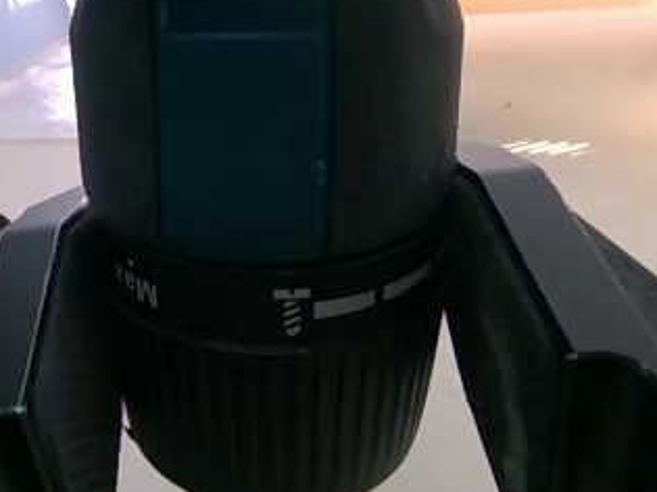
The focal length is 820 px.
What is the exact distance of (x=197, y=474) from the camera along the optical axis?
9.1cm

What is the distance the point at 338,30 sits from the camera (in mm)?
65

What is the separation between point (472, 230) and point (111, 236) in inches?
1.34

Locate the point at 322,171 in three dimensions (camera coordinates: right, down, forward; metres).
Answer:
(-0.001, -0.006, 0.070)

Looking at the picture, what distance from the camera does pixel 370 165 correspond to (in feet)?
0.233

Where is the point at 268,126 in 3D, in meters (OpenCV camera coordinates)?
(-0.005, -0.010, 0.068)

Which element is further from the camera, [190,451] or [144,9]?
[190,451]

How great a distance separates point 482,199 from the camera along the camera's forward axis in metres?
0.080

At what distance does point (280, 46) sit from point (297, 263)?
19 millimetres

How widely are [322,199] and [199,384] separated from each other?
23 mm

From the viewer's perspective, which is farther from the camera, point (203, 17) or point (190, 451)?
point (190, 451)

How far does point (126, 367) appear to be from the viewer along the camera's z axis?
0.285 ft

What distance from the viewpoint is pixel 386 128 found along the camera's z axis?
7.0cm

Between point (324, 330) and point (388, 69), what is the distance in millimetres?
25

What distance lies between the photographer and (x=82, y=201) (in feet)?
0.279

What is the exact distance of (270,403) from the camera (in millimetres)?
82

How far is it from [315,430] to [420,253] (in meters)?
0.021

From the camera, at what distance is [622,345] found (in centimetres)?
6.5

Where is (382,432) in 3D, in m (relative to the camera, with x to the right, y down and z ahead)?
(0.005, 0.020, 0.092)
